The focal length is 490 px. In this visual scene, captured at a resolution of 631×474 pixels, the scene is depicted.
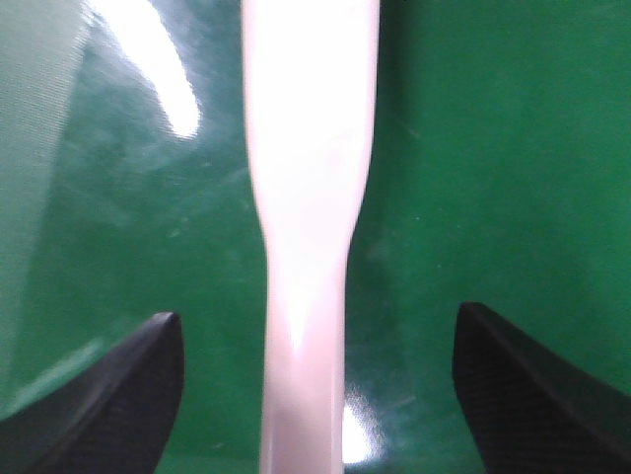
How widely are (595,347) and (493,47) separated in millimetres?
139

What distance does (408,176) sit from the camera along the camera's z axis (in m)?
0.204

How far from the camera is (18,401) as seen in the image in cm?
21.7

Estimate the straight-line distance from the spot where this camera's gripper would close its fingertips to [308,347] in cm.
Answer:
2.2

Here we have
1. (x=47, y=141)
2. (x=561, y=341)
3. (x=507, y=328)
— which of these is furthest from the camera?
(x=561, y=341)

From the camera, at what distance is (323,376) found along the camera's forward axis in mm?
141

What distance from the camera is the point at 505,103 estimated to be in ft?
0.659

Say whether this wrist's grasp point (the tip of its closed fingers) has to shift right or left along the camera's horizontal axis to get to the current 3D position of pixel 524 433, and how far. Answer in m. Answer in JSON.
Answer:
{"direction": "right", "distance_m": 0.036}

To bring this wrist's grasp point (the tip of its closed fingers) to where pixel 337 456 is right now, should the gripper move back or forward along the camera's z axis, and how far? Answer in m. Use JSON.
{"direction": "forward", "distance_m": 0.022}

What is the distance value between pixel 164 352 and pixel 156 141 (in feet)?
0.378

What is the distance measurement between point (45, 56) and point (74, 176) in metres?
0.047

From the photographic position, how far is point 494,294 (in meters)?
0.215

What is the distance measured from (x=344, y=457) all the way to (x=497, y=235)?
123 mm

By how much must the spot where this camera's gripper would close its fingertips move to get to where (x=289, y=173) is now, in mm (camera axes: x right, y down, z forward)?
(-8, -44, 24)

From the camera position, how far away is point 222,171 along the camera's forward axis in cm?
20.1

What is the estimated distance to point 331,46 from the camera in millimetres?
140

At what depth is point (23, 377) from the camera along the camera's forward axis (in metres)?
0.215

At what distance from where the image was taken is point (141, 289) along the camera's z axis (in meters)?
0.209

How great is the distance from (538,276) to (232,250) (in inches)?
5.24

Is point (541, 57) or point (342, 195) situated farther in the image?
point (541, 57)

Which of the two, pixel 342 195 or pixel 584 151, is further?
pixel 584 151

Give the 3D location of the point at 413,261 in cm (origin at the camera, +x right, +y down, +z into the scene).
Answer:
(4.2, 1.7, 21.1)

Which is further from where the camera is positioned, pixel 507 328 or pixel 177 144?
pixel 177 144

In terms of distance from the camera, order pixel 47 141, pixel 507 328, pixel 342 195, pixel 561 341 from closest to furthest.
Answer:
pixel 507 328
pixel 342 195
pixel 47 141
pixel 561 341

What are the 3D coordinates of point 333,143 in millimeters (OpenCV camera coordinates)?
(5, -23, 143)

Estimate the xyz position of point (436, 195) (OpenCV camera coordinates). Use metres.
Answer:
(0.050, -0.011, 0.206)

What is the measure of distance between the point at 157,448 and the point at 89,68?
5.92 inches
